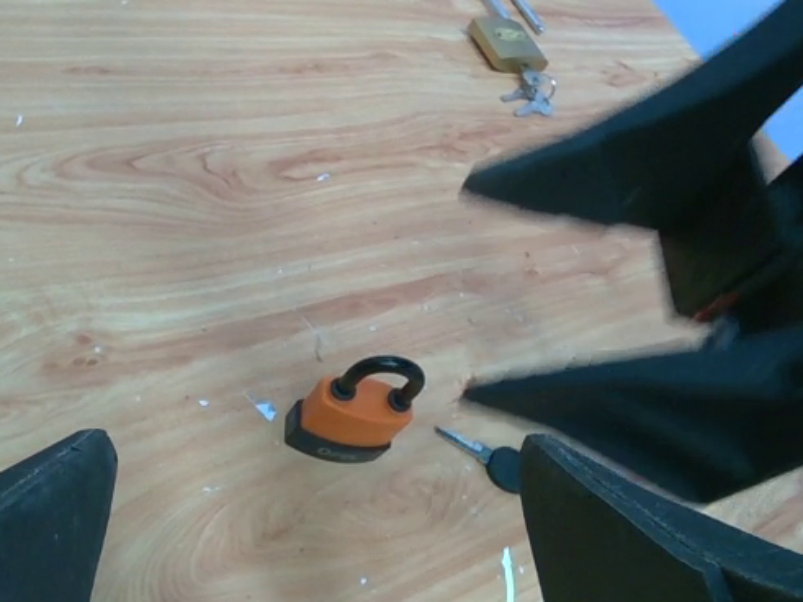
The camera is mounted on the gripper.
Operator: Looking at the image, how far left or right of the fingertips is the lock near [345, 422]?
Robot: 1.2 cm to the right
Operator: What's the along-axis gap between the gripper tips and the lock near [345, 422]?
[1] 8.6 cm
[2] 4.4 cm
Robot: 1
